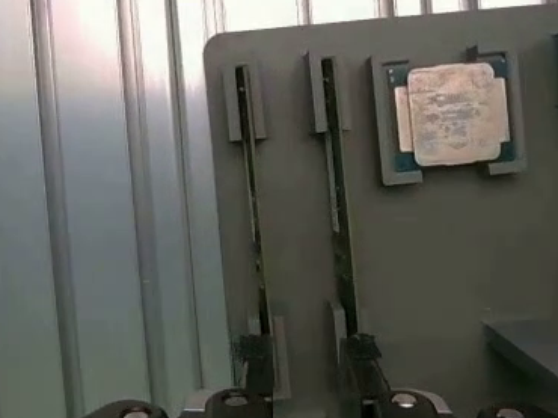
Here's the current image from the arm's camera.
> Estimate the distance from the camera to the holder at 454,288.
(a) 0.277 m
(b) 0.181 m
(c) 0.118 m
(a)
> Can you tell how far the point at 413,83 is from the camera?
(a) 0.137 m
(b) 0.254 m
(b)
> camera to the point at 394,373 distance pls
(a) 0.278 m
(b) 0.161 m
(a)
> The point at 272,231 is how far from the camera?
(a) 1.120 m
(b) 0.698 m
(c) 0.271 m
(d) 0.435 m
(c)
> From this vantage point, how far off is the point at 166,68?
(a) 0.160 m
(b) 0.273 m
(b)
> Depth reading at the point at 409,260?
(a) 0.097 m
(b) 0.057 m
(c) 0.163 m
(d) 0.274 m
(d)
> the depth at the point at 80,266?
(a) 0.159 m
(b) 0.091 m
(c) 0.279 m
(c)
